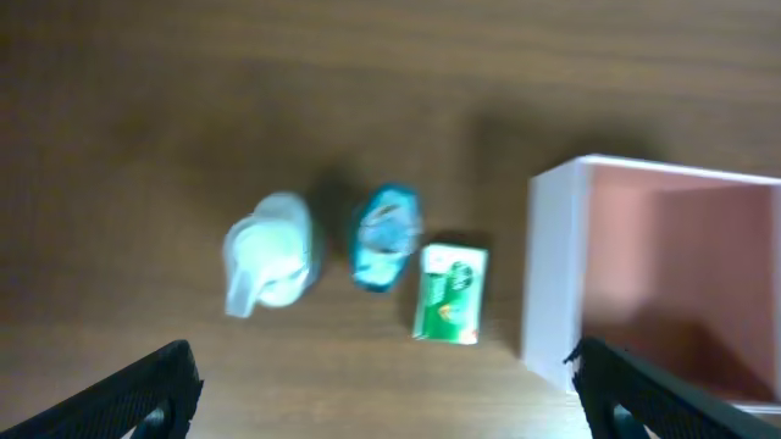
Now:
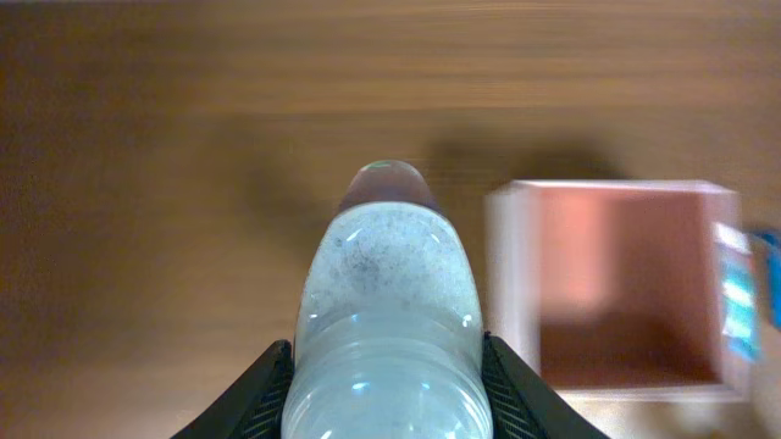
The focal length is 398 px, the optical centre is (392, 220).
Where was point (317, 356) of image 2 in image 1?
moved
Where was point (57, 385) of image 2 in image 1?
[44, 325]
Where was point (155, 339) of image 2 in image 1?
[162, 288]
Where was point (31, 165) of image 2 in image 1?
[47, 72]
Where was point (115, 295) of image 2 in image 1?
[123, 232]
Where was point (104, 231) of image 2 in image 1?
[120, 158]
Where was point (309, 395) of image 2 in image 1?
moved
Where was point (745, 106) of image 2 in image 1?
out of view
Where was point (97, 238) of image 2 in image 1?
[111, 165]
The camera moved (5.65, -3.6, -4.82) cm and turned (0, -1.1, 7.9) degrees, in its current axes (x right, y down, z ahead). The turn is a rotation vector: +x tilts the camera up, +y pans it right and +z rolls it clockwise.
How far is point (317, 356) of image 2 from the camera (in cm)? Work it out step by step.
Same point in image 1: it moved, so can't triangulate
Estimated depth ≈ 7.5 cm
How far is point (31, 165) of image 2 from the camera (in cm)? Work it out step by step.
Same point in image 1: (47, 72)
Lens distortion: small
Without the rotation = (47, 72) rotated by (0, 1.1, -7.9) degrees = (44, 122)
Disparity in y = 122 - 165 = -43 px
Pixels from centre = 122 - 220 = -98 px
Depth = (focal length × move down - pixels from centre × move ahead) / disparity = (398 × (-3.6) - (-98) × (-4.82)) / (-43) = (-1432.8 - 472.36) / (-43) = -1905.16 / (-43) = 44.3 cm
